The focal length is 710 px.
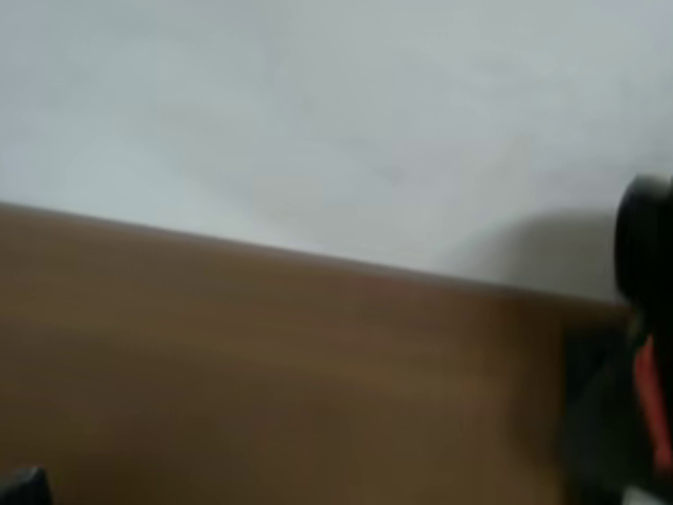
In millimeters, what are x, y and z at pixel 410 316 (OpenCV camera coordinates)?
(64, 54, 598)

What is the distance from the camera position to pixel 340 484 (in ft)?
1.529

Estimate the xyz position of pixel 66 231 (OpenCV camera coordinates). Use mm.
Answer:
(-253, -20, 685)

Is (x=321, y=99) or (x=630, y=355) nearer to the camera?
(x=630, y=355)

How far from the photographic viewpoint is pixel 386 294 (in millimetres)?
621

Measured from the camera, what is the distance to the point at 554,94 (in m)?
0.517

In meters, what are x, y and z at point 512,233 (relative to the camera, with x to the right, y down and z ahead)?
(0.152, -0.016, 0.598)

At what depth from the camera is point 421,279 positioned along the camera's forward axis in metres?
0.639

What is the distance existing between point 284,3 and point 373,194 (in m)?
0.174

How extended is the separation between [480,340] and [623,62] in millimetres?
242

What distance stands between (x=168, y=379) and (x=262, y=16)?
28.3cm

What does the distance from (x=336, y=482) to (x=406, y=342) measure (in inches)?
5.63

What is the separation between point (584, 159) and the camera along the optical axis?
0.542 metres

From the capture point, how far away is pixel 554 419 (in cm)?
51.2

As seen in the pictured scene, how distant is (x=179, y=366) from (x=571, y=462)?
293mm

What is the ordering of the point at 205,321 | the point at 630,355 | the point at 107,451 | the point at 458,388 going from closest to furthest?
the point at 630,355 < the point at 107,451 < the point at 458,388 < the point at 205,321

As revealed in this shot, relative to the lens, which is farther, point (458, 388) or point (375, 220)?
point (375, 220)

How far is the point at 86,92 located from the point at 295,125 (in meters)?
0.187

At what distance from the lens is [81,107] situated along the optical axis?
633 millimetres

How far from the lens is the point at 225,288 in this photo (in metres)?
0.622

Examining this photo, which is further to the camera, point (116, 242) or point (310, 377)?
point (116, 242)

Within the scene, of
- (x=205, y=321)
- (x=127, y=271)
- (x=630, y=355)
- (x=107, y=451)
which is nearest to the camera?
(x=630, y=355)

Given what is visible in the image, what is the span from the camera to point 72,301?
0.605 metres
